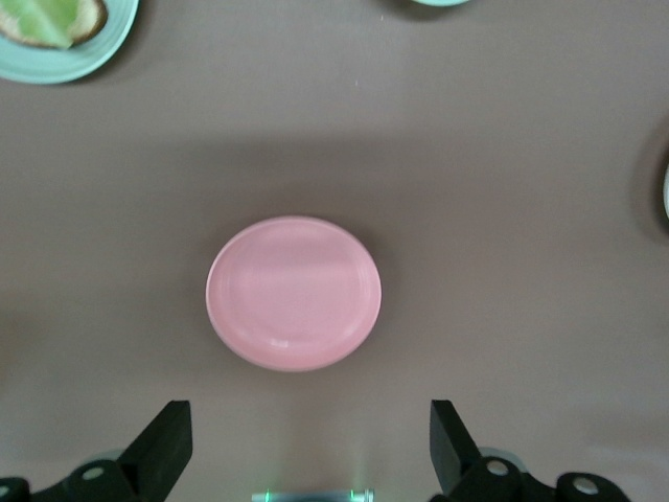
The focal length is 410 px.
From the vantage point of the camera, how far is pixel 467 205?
1.510 ft

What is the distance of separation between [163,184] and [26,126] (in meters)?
0.13

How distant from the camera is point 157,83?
0.38 meters

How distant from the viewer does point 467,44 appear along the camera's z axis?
0.39 meters

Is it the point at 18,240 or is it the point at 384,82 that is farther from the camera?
the point at 18,240

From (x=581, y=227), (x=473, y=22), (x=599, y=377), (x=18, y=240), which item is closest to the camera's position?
(x=473, y=22)

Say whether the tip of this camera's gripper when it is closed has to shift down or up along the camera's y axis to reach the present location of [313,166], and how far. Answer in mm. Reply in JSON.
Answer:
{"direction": "up", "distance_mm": 156}

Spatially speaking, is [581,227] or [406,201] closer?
[406,201]

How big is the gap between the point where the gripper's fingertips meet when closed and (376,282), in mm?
308

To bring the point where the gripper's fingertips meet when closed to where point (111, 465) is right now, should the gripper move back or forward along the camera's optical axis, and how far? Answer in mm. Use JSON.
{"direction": "back", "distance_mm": 57}

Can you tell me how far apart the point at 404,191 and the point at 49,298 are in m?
0.42

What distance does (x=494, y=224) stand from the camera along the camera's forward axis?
473 mm

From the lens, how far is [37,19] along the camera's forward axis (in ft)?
1.05

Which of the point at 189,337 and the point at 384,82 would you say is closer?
the point at 384,82

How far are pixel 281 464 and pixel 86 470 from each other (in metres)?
0.56

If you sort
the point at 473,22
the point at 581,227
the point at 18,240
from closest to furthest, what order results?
1. the point at 473,22
2. the point at 18,240
3. the point at 581,227

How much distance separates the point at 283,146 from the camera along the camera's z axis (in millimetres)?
417

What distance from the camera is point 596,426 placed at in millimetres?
627

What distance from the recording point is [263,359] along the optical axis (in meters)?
0.50

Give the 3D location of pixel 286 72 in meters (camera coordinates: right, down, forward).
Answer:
(-0.049, -0.176, 0.388)

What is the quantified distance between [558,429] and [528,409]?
75 mm

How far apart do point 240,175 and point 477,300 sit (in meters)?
0.33

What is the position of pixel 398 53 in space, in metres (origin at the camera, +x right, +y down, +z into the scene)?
(0.059, -0.195, 0.390)

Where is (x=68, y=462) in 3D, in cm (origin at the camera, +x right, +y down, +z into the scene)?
(-37.9, 29.2, 56.5)

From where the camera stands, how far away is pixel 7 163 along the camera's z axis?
0.40 m

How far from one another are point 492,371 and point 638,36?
42.3 centimetres

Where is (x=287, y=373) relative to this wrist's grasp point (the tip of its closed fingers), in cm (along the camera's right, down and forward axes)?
(-5.6, 9.4, 37.1)
